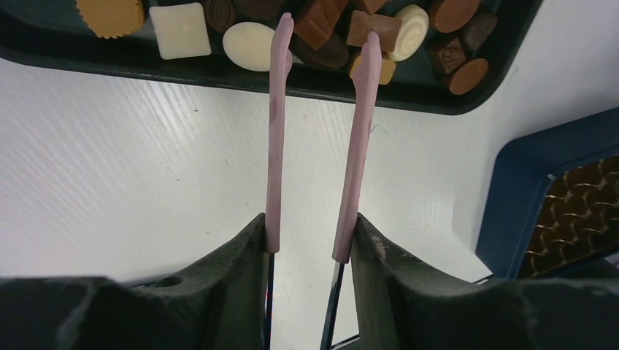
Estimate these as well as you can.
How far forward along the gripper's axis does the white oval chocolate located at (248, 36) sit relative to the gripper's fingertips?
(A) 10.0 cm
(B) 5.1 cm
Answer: A
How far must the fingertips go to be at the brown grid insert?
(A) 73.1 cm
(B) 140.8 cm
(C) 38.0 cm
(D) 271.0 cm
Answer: C
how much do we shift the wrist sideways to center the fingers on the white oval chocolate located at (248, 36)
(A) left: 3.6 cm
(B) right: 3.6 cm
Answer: A
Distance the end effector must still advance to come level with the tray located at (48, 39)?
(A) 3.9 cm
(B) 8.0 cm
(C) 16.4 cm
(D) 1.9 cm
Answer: B
